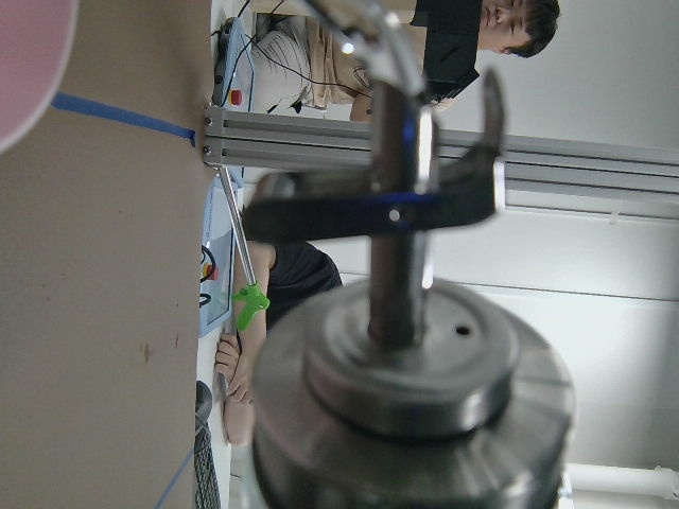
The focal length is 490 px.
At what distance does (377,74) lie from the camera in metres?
0.130

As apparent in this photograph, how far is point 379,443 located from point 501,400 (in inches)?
1.40

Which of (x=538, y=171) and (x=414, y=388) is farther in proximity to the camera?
(x=538, y=171)

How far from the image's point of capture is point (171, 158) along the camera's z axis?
0.484 meters

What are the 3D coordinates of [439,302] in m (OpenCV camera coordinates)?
(0.033, 0.016, 0.162)

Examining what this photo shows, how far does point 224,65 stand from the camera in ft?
3.050

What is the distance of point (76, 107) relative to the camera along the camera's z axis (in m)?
0.316

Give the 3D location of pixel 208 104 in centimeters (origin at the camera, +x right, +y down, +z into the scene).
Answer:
(-15.3, -17.2, 56.9)

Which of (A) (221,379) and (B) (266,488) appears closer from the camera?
(B) (266,488)

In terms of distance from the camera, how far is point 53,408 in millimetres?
317

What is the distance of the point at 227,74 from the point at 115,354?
0.677 m

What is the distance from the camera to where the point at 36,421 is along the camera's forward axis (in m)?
0.300

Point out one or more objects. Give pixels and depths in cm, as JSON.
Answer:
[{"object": "cap", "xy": [413, 371], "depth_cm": 13.3}]

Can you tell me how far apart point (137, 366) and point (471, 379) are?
0.391m

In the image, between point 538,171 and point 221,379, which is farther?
point 221,379

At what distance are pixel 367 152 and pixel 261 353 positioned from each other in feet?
1.396

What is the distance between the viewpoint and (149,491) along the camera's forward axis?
0.499 metres

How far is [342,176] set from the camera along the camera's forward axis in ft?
0.482
